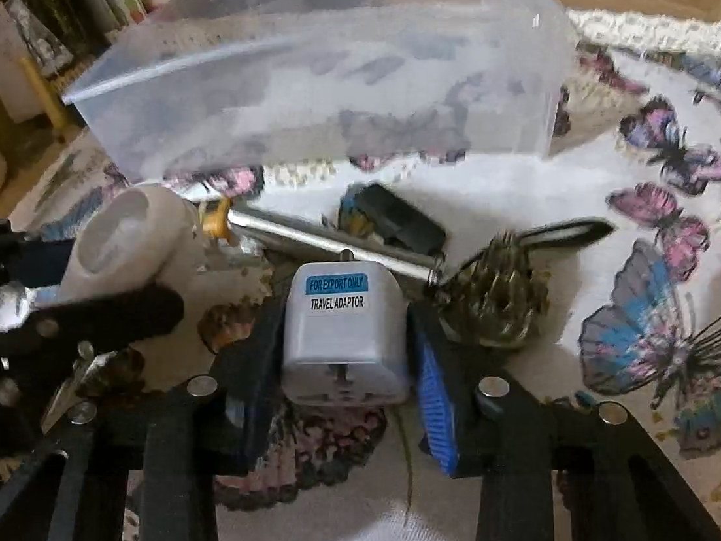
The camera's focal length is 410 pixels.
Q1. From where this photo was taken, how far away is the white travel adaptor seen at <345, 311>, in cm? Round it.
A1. 9 cm.

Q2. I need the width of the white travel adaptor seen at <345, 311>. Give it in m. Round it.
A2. 0.03 m.

